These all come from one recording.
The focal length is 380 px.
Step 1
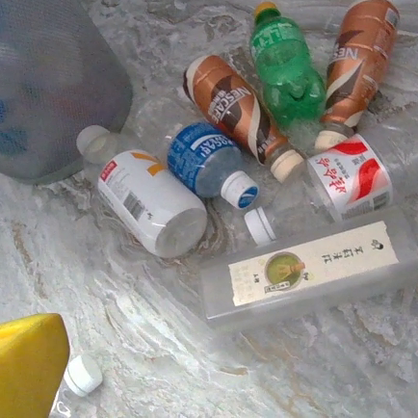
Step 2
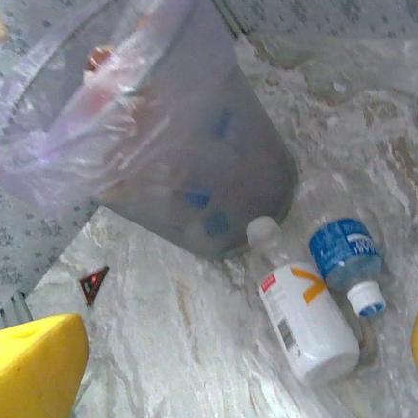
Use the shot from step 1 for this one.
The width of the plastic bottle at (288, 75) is 5.6 centimeters.
